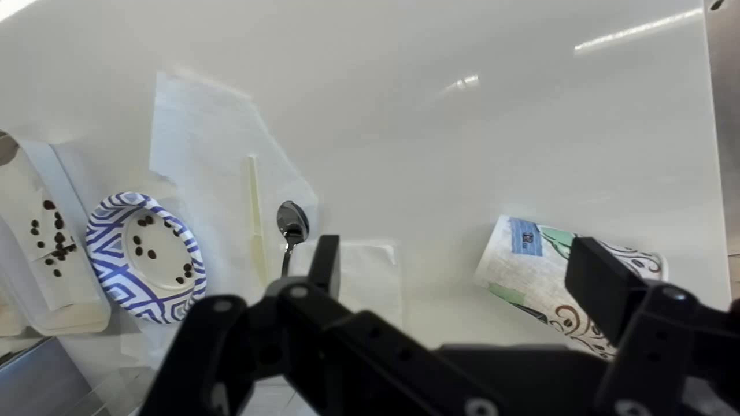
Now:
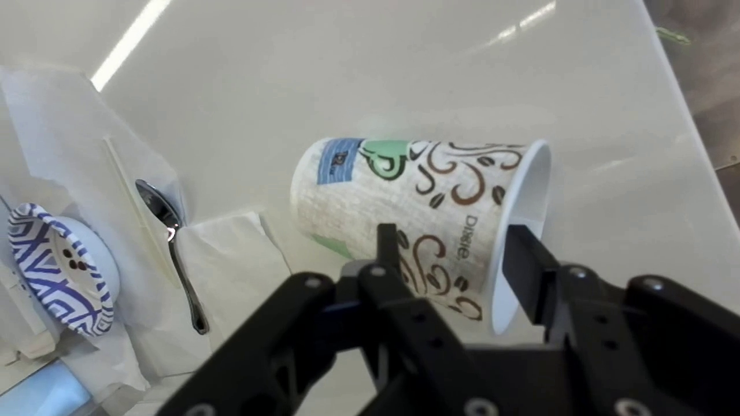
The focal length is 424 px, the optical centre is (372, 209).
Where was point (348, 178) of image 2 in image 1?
[539, 254]
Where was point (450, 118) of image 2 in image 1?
[579, 218]
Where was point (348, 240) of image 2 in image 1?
[530, 293]
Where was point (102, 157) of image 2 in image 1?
[237, 169]
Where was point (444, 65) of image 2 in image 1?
[588, 186]
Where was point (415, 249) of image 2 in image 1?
hidden
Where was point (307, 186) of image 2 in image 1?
[501, 251]
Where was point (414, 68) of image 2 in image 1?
[566, 182]
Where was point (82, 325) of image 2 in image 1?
[147, 311]
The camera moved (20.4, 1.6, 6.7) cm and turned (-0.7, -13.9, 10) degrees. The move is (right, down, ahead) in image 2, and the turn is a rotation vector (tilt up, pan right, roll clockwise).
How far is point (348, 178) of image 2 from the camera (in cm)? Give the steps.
Match in image 1: (539, 254)
Lens distortion: small
Without the rotation = (539, 254) rotated by (0.7, 13.9, -10) degrees = (679, 211)
Disparity in x = 679 - 348 = 331 px
Pixels from centre = 679 - 372 = 307 px
Depth = (focal length * move right - pixels from centre * move ahead) / disparity = (424 * 20.4 - 307 * 6.7) / 331 = (8649.6 - 2056.9) / 331 = 6592.7 / 331 = 19.9 cm
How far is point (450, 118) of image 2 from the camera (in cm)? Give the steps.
Match in image 1: (579, 218)
Lens distortion: small
Without the rotation = (579, 218) rotated by (0.7, 13.9, -10) degrees = (724, 162)
Disparity in x = 724 - 450 = 274 px
Pixels from centre = 724 - 372 = 352 px
Depth = (focal length * move right - pixels from centre * move ahead) / disparity = (424 * 20.4 - 352 * 6.7) / 274 = (8649.6 - 2358.4) / 274 = 6291.2 / 274 = 23.0 cm
